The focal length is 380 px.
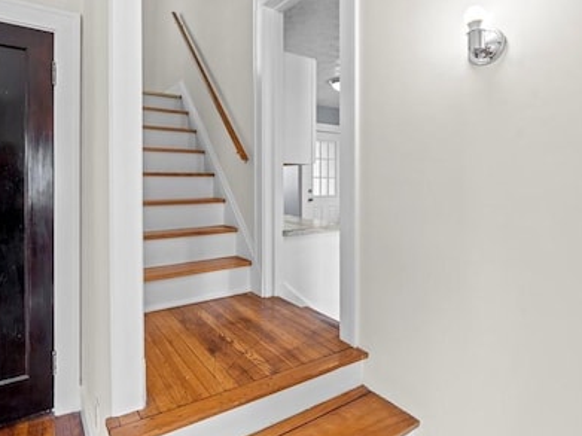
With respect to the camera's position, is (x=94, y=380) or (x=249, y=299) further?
(x=249, y=299)

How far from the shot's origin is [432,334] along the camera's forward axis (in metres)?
1.46

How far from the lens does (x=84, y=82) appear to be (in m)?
1.97

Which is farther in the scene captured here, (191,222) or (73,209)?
(191,222)

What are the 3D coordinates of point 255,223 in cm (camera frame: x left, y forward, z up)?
(23, 243, -3)

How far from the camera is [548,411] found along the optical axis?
1.14m

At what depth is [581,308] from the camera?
104cm

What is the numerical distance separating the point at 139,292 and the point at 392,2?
1460 mm

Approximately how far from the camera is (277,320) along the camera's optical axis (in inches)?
81.4

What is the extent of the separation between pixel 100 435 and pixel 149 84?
3958 millimetres

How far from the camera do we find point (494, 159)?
3.93ft

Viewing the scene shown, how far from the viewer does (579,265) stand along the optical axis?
1030 mm

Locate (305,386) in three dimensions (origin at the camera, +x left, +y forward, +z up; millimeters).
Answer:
(-60, 1575, -661)

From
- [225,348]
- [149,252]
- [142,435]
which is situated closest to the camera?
[142,435]

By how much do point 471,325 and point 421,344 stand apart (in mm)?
240

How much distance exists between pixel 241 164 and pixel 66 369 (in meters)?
1.54

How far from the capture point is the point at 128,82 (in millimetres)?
1169

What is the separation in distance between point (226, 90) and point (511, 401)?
2462 millimetres

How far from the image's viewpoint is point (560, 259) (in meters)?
1.07

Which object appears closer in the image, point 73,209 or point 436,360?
point 436,360

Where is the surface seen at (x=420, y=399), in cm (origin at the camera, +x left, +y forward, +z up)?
(-50, 153, -69)

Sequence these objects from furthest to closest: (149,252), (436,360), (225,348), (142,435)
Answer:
(149,252)
(225,348)
(436,360)
(142,435)

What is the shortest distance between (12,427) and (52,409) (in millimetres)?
173
